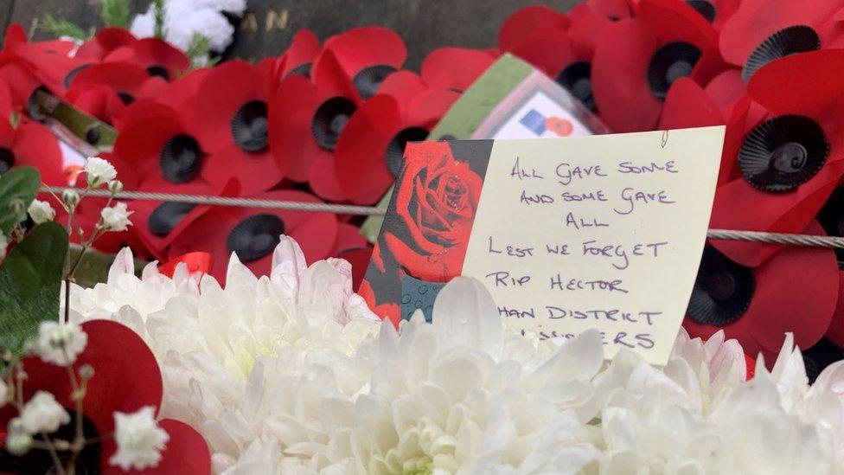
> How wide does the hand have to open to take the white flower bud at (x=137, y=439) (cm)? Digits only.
1.4
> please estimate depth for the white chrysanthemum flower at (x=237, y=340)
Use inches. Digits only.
15.8
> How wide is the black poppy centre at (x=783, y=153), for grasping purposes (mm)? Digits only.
35
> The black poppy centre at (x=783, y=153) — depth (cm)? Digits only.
49.5
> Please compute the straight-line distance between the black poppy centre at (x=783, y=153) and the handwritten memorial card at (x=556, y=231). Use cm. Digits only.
13.6
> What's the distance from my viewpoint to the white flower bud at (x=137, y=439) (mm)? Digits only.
288
